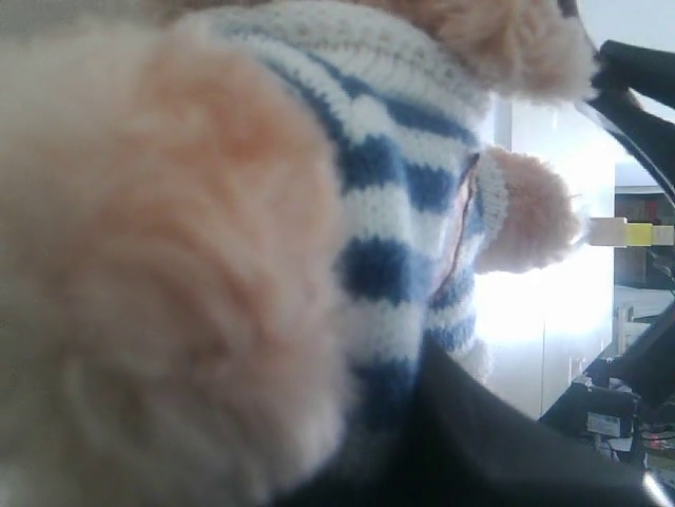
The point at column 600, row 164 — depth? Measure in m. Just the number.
1.52
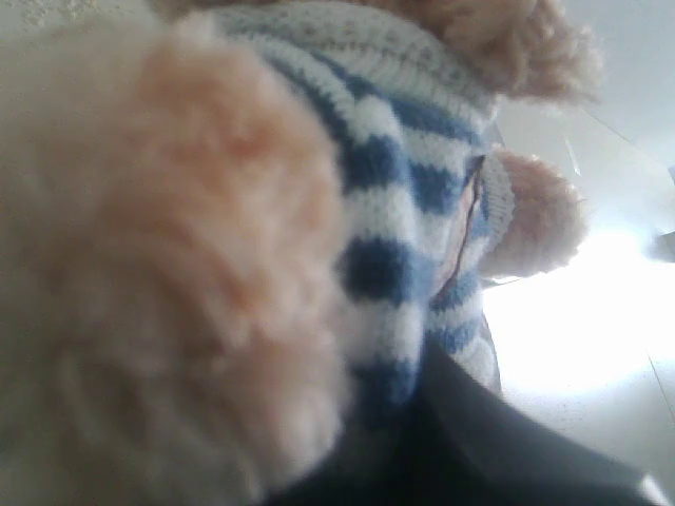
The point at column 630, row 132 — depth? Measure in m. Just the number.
1.44
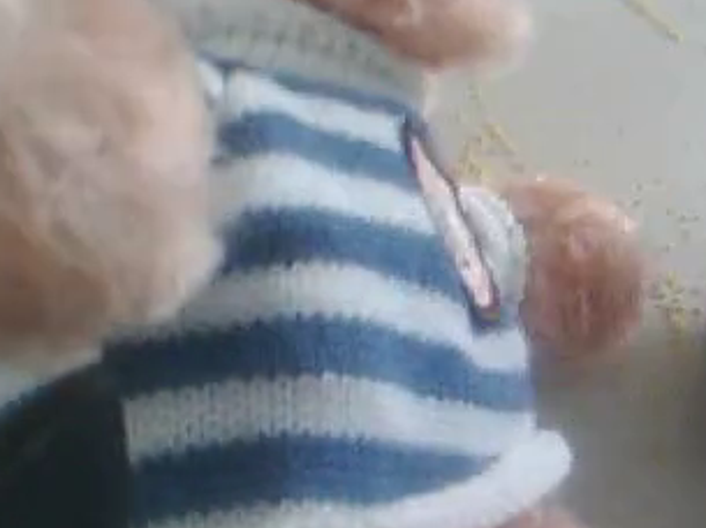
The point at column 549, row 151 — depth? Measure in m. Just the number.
0.33
